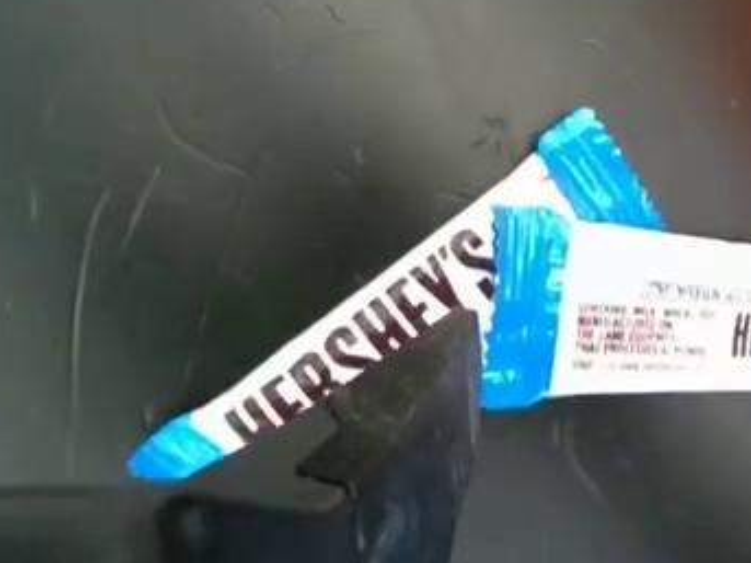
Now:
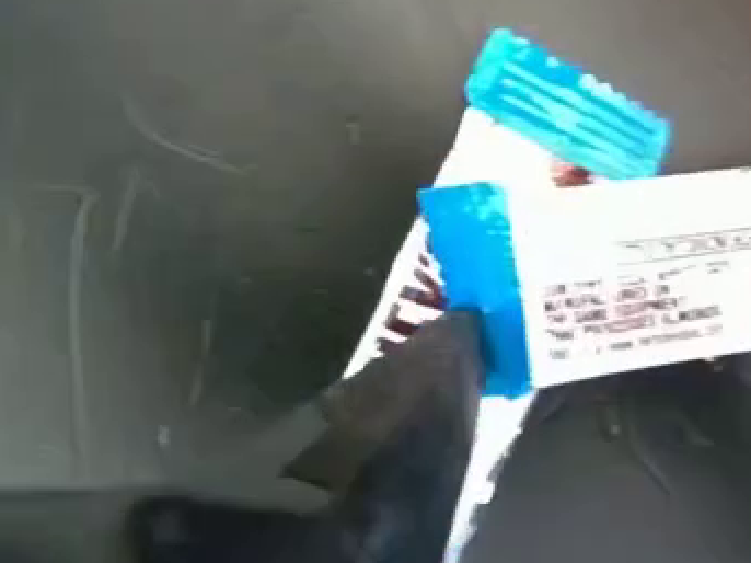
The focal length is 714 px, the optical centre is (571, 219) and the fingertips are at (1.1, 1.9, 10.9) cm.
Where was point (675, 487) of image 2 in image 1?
[605, 499]
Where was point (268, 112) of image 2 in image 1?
[285, 128]
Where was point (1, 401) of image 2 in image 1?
[4, 373]
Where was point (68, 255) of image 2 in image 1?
[83, 241]
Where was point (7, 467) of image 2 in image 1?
[1, 440]
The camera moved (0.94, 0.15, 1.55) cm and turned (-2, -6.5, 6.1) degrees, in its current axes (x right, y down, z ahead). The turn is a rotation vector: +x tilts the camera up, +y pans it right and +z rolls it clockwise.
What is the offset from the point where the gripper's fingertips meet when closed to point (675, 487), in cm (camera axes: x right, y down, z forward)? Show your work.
In image 1: (605, 499)
Lens distortion: small
Corrected for the turn = (605, 499) rotated by (2, 6.5, -6.1) degrees = (714, 465)
Disparity in x = 714 - 675 = 39 px
Pixels from centre = 714 - 571 = 143 px
Depth = (focal length * move right - pixels from centre * move ahead) / disparity = (714 * 0.94 - 143 * 1.55) / 39 = (671.16 - 221.65) / 39 = 449.51 / 39 = 11.5 cm
Right of the camera = (x - centre x) * depth / focal length = (675 - 571) * 11.5 / 714 = 1.7 cm
Down from the camera = (y - centre y) * depth / focal length = (487 - 219) * 11.5 / 714 = 4.3 cm
From the fingertips = (right, down, depth) - fingertips = (1.7, 4.3, 11.5) - (1.1, 1.9, 10.9) = (0.6, 2.4, 0.6) cm
Between the fingers? no
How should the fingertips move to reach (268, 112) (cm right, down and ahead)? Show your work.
In image 1: (285, 128)
Lens distortion: small
Corrected for the turn = (285, 128) rotated by (2, 6.5, -6.1) degrees = (365, 132)
Disparity in x = 365 - 268 = 97 px
Pixels from centre = 365 - 571 = -206 px
Depth = (focal length * move right - pixels from centre * move ahead) / disparity = (714 * 0.94 - (-206) * 1.55) / 97 = (671.16 - (-319.3)) / 97 = 990.46 / 97 = 10.2 cm
Right of the camera = (x - centre x) * depth / focal length = (268 - 571) * 10.2 / 714 = -4.3 cm
Down from the camera = (y - centre y) * depth / focal length = (112 - 219) * 10.2 / 714 = -1.5 cm
From the fingertips = (right, down, depth) - fingertips = (-4.3, -1.5, 10.2) - (1.1, 1.9, 10.9) = (-5.4, -3.4, -0.7) cm
Between the fingers? no
